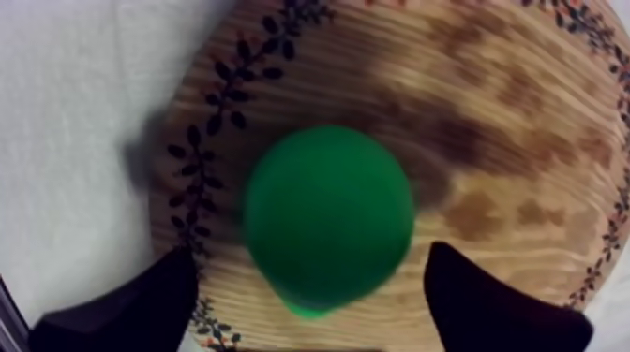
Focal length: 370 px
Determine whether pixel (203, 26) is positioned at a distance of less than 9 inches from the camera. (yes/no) yes
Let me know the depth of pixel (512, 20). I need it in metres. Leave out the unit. 0.136
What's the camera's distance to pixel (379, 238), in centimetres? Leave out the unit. 11.2
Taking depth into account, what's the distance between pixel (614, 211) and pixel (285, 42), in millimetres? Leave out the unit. 227
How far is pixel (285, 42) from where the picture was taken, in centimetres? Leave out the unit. 12.9
